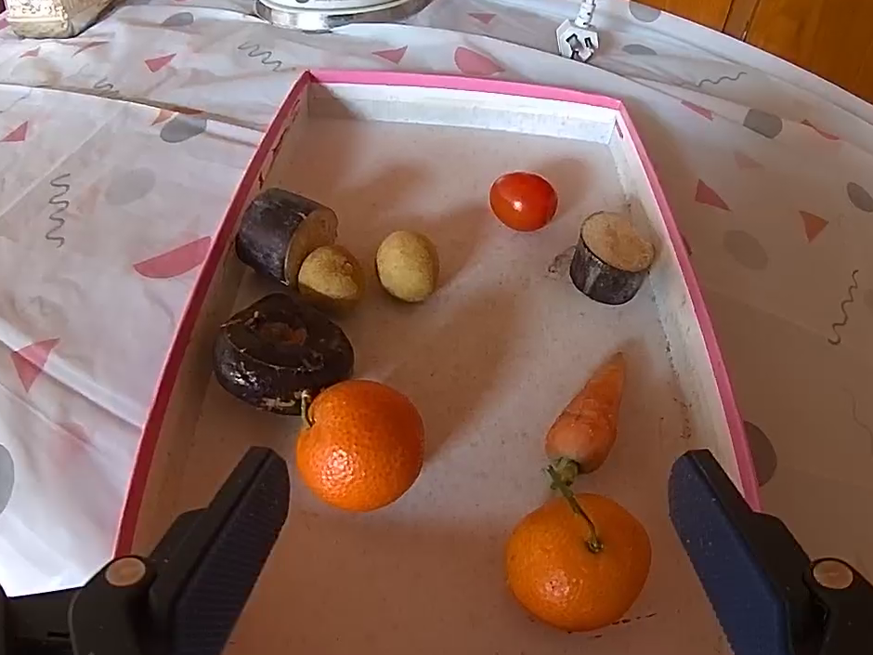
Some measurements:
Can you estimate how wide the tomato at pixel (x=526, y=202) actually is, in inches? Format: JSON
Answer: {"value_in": 1.2}
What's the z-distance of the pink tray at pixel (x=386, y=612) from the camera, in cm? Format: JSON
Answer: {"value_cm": 15.1}
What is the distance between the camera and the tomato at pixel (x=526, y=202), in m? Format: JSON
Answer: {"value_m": 0.254}
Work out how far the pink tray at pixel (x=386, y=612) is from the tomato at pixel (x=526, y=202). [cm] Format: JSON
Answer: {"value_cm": 17.8}
